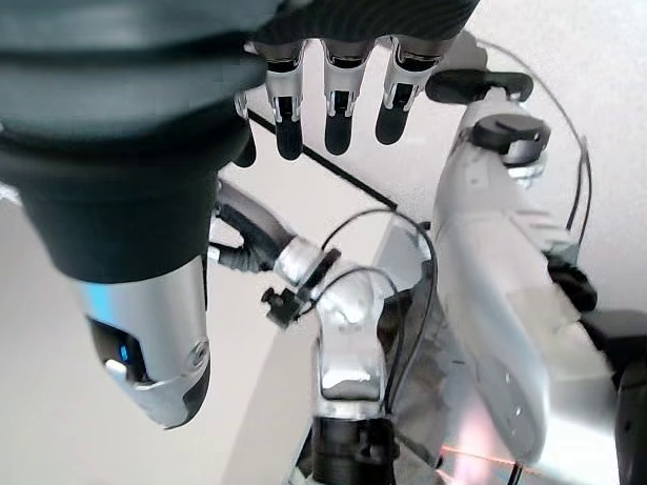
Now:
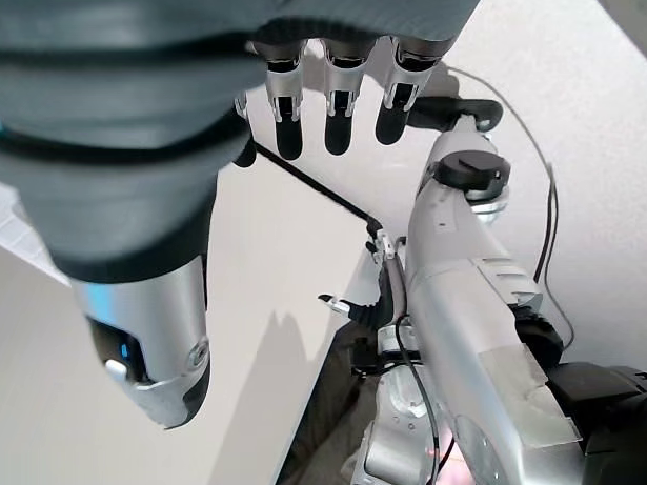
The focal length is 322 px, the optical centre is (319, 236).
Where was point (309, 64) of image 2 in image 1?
hidden
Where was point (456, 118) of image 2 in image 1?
[485, 90]
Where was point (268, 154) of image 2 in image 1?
hidden
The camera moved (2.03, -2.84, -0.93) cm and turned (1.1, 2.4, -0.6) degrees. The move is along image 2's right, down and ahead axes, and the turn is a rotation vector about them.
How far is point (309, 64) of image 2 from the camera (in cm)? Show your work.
Same point in image 1: hidden, so can't triangulate
Estimated depth ≈ 79.9 cm
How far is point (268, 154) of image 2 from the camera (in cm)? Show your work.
Same point in image 1: hidden, so can't triangulate
Estimated depth ≈ 101.7 cm
